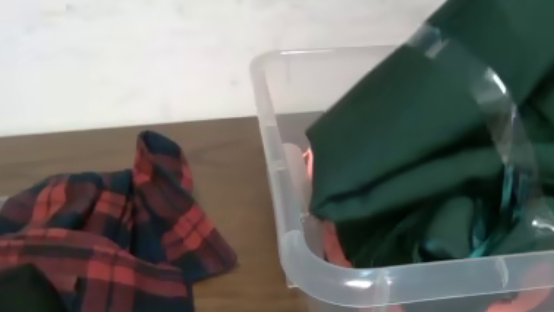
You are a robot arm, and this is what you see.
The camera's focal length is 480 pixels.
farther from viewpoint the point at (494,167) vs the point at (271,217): The point at (271,217)
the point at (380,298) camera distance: 16.3 centimeters
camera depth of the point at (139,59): 58.9 centimeters
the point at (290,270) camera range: 16.9 centimeters
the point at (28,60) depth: 57.5 centimeters
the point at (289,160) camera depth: 23.5 centimeters
